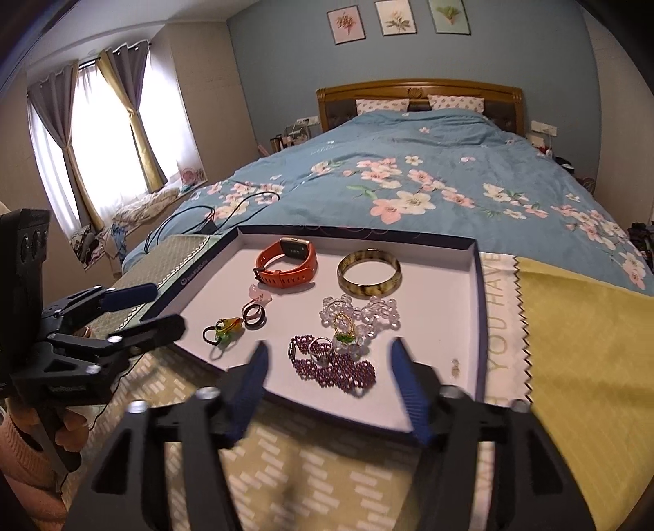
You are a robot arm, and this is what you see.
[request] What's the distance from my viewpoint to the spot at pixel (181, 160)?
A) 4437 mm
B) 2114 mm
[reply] B
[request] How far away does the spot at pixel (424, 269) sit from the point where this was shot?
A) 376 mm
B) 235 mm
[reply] B
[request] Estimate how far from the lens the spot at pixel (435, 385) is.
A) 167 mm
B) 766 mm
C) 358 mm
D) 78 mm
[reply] D
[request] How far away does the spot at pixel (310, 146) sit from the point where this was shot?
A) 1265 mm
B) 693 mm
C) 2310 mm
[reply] A
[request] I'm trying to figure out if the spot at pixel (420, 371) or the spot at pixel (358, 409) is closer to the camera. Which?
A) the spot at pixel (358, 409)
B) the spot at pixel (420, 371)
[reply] B
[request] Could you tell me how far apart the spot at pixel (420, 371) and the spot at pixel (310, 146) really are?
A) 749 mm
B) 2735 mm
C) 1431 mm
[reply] C
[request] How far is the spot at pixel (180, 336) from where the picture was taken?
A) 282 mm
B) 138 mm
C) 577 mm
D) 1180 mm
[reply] B
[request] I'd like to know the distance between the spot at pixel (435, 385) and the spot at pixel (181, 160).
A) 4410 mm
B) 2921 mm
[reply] B
